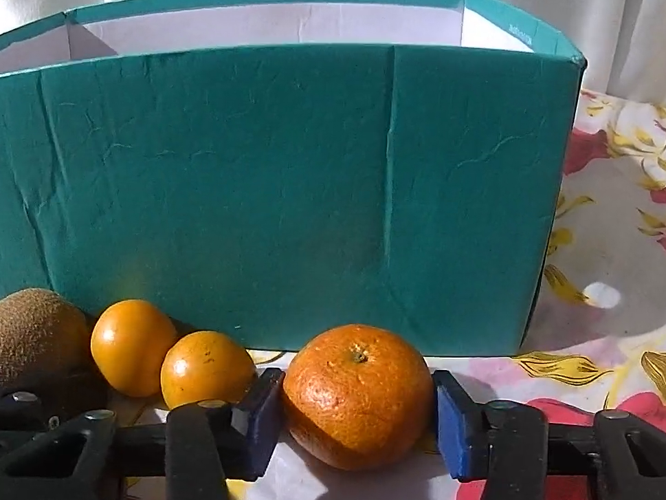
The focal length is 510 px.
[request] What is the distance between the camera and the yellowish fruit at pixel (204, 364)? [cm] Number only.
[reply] 14.8
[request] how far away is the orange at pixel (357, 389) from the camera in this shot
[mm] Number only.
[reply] 122
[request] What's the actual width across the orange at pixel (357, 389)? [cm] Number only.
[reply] 3.9
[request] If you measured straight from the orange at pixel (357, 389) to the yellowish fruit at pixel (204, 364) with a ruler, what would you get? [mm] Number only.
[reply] 52
